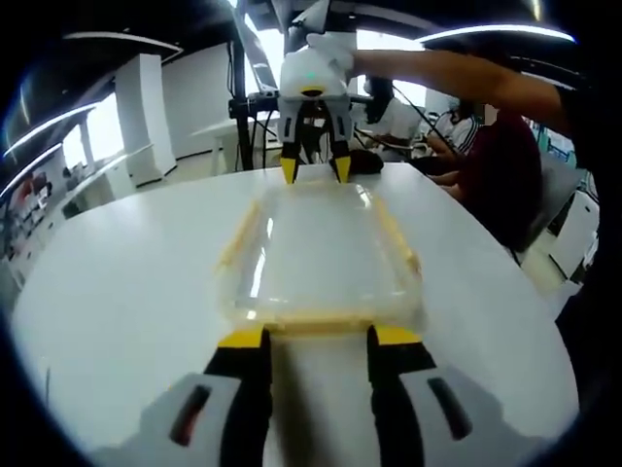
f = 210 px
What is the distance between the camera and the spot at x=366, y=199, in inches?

9.8 inches

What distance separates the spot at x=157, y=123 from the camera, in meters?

2.631 meters

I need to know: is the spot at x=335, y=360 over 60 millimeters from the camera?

yes

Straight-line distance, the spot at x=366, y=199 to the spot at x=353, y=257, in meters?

0.105 meters

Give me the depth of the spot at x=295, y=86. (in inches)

7.2 inches

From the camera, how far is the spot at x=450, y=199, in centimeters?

26.2 centimeters

